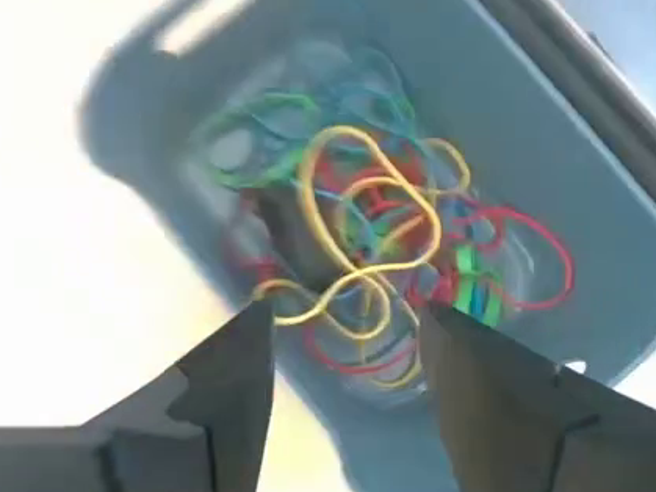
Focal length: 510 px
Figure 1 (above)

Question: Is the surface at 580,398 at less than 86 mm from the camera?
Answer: yes

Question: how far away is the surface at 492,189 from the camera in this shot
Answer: ~247 mm

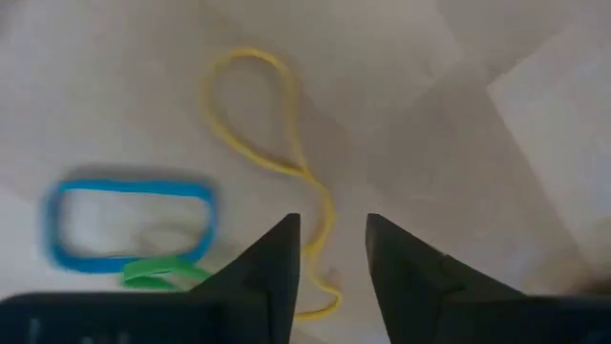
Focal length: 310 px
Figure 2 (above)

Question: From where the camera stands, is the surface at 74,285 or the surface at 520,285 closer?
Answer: the surface at 74,285

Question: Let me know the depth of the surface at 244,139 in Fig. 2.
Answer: ~104 mm

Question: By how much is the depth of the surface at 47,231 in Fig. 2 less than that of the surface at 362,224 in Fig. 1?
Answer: 118 mm

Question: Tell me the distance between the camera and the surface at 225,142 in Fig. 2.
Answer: ~104 mm

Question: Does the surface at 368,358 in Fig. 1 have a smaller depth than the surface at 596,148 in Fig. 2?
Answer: no

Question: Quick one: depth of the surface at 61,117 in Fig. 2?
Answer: ~92 mm

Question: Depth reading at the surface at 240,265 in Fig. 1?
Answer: ~236 mm

